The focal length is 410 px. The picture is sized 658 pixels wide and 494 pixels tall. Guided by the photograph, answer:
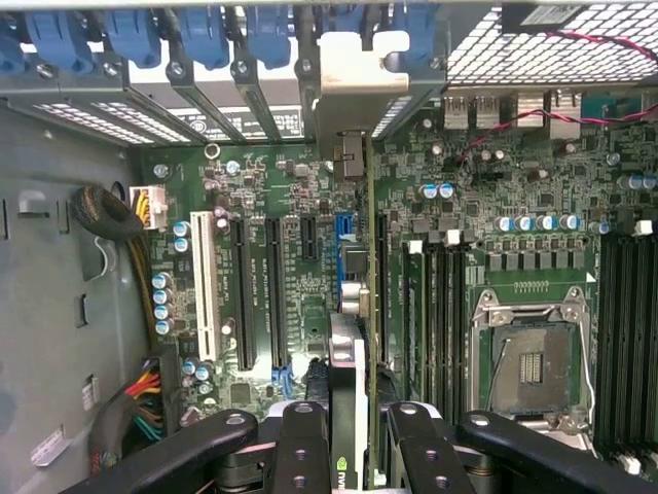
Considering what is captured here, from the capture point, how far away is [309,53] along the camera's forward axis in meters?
0.126

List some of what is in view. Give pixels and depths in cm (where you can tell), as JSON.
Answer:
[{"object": "motherboard", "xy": [514, 206], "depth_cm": 24.4}, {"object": "edge-on gpu", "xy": [349, 345]}, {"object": "blue-clipped slot brackets", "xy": [207, 42], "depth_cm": 11.4}]

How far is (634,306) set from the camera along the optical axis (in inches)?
9.84

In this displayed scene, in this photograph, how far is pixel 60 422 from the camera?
164 mm

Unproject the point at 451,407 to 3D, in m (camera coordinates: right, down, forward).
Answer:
(0.078, 0.097, 0.253)

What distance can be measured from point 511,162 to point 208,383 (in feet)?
0.744

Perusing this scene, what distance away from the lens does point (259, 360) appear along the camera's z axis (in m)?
0.247

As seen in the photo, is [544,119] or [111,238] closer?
[111,238]

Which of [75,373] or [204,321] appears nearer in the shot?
[75,373]

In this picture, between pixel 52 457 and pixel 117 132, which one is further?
pixel 117 132

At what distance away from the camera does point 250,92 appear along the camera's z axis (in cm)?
13.8

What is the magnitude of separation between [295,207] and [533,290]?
6.09 inches

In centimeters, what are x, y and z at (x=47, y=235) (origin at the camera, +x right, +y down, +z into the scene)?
(-11.3, -0.7, 16.1)

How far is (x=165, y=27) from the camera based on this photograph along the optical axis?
12.0cm

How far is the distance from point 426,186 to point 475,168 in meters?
0.034

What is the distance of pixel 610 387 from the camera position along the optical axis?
256 millimetres

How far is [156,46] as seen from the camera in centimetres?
11.8

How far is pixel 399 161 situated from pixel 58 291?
0.605 feet
